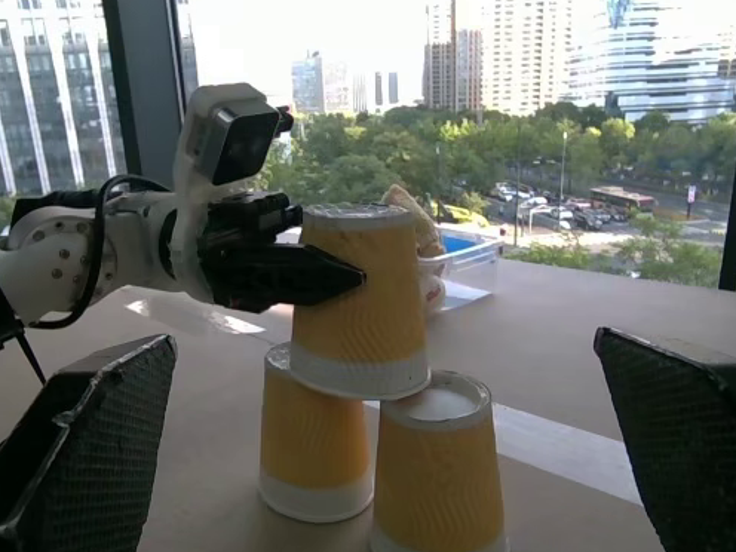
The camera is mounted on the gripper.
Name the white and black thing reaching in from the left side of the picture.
A robot arm
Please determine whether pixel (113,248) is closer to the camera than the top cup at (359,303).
No.
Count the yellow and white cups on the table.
There are three yellow and white cups.
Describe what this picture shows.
A robot arm grips the top one of a small stack of yellow and white cups on a table by a window overlooking trees and city buildings.
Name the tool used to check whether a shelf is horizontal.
A spirit level
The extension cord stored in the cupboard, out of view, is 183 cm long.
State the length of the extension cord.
183 cm
